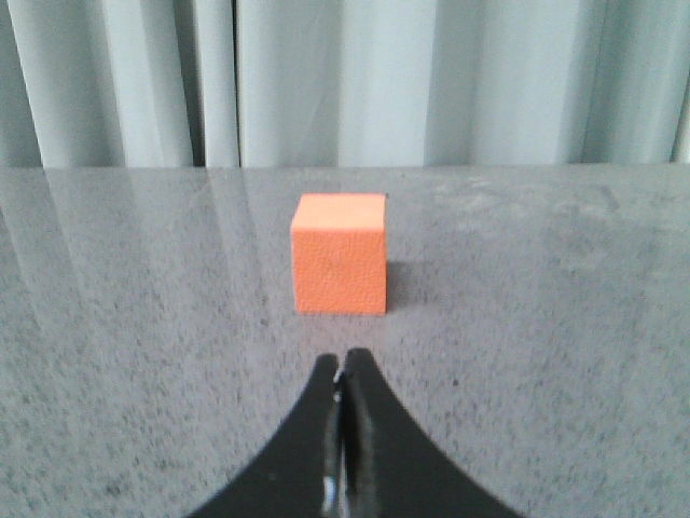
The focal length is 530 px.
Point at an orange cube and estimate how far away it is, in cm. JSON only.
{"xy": [339, 229], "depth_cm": 32.3}
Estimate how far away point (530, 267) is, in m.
0.403
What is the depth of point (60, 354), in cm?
31.2
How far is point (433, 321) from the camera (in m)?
0.337
